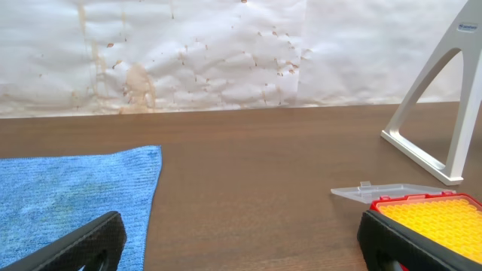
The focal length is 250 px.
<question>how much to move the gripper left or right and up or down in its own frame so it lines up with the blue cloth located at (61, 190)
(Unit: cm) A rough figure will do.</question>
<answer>You'd move 27 centimetres to the left and 15 centimetres down.</answer>
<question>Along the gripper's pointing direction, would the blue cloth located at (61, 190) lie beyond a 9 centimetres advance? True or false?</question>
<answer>True.</answer>
